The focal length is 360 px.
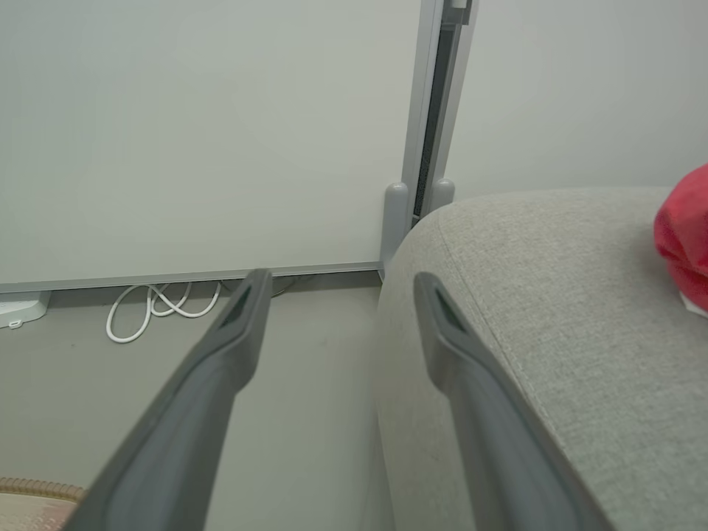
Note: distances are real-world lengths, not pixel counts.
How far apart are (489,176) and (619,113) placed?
22.5 cm

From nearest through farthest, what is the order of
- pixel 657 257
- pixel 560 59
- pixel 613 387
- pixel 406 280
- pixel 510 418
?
pixel 510 418 → pixel 613 387 → pixel 657 257 → pixel 406 280 → pixel 560 59

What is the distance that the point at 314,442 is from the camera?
489 millimetres

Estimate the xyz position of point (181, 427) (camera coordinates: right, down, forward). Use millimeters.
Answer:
(-30, 28, 61)

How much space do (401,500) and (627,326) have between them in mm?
202

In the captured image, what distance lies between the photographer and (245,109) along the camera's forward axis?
0.491 meters

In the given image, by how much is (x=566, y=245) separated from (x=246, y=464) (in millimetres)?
446

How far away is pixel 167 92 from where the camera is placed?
0.463 metres

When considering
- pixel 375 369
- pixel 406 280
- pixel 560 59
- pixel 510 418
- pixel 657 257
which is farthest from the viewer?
pixel 560 59

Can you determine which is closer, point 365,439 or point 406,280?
point 406,280

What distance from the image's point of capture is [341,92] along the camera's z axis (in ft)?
1.630

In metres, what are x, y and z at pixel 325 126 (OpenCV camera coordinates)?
(-0.042, -0.202, 0.521)

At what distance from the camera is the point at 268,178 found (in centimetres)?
55.4

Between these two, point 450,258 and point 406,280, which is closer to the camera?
point 450,258

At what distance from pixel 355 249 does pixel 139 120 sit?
389mm

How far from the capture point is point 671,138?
0.616 m

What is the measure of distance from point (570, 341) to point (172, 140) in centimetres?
53.0

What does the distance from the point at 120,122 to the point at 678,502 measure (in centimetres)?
62.5

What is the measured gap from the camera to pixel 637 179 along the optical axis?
660 millimetres

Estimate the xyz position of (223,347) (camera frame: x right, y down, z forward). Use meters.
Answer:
(-0.028, 0.018, 0.077)

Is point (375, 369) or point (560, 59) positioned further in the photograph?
point (560, 59)

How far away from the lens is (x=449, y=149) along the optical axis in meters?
0.579

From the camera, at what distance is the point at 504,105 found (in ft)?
1.788
